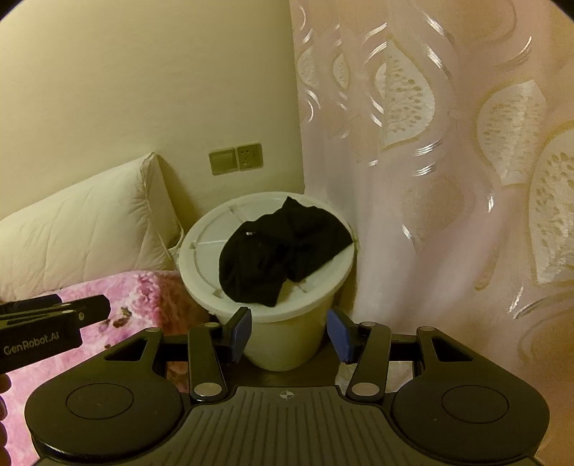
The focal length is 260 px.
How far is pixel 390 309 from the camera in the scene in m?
0.473

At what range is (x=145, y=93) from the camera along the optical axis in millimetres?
584

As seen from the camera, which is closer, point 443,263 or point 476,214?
point 476,214

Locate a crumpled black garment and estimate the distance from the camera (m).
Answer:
(280, 255), 0.624 m

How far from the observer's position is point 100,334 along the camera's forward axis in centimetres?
56.6

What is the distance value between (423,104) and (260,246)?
18.12 inches

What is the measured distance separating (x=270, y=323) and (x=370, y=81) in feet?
1.863

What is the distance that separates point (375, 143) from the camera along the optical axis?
45.1 centimetres

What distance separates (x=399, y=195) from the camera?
0.342 m

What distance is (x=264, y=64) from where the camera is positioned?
0.618 m

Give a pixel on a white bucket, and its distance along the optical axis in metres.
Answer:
(287, 344), 0.749 metres

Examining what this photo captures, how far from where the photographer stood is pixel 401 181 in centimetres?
32.8

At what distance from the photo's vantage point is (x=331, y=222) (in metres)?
0.705

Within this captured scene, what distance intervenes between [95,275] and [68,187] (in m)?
0.309

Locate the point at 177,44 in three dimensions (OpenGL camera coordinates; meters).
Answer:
(-0.290, 0.545, -0.518)

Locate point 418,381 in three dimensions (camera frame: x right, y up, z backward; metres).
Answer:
(0.034, -0.035, -0.057)

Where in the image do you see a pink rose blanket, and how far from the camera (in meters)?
(136, 298), 0.655 meters

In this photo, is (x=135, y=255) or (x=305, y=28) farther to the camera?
(x=135, y=255)

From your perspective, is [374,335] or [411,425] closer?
[411,425]

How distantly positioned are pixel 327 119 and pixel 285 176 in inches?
12.52

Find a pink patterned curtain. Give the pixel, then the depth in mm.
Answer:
(448,161), 261 mm
